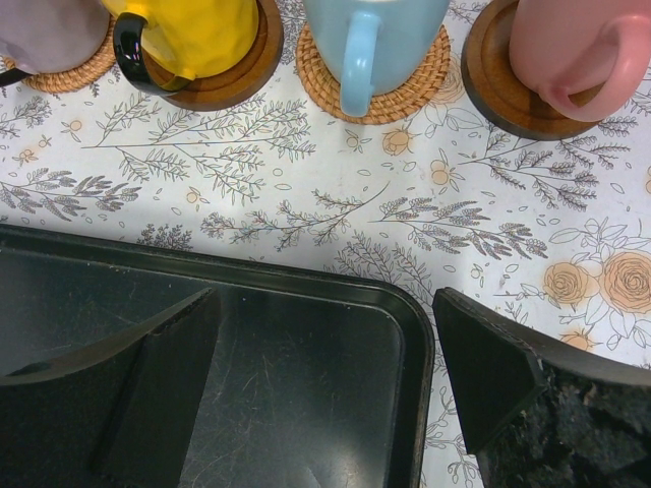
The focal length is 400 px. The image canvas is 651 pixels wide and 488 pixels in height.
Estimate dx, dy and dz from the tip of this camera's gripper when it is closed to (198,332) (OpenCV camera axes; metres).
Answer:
(-0.041, 0.008, -0.023)

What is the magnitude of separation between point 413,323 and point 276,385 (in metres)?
0.095

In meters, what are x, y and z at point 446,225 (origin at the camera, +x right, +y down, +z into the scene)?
(0.076, -0.015, 0.260)

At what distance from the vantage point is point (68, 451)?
0.215ft

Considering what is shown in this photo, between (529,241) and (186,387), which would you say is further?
(529,241)

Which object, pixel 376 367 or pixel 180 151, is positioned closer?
pixel 376 367

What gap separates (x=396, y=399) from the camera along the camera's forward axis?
245 mm

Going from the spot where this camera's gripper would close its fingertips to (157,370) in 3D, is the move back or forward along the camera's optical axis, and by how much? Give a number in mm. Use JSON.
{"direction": "back", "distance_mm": 53}

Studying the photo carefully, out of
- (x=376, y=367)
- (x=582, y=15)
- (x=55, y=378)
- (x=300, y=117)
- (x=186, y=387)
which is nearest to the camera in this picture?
(x=55, y=378)

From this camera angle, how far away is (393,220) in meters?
0.263

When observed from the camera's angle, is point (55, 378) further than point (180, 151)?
No

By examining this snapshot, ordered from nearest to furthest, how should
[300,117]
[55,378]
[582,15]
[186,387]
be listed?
1. [55,378]
2. [186,387]
3. [582,15]
4. [300,117]

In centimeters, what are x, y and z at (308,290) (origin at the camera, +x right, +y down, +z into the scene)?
(-1.3, 2.6, 25.4)

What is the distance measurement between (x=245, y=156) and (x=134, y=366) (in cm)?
21.2

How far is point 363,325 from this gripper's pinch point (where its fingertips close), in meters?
0.111

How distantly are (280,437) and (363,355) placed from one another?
7.3cm

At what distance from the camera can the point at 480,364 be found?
0.347 ft

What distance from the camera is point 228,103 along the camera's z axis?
0.911ft

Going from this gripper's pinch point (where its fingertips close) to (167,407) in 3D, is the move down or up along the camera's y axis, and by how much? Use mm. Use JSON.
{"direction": "down", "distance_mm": 22}

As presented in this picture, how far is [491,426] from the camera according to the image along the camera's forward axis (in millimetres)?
99

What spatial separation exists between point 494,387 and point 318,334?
6.52 inches

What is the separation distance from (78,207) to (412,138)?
0.238 m

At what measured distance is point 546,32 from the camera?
20.9 centimetres

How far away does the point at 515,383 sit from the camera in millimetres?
86

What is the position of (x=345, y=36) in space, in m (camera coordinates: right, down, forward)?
(0.008, -0.104, 0.194)

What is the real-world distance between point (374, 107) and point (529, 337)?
8.32 inches

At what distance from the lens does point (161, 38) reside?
0.739ft
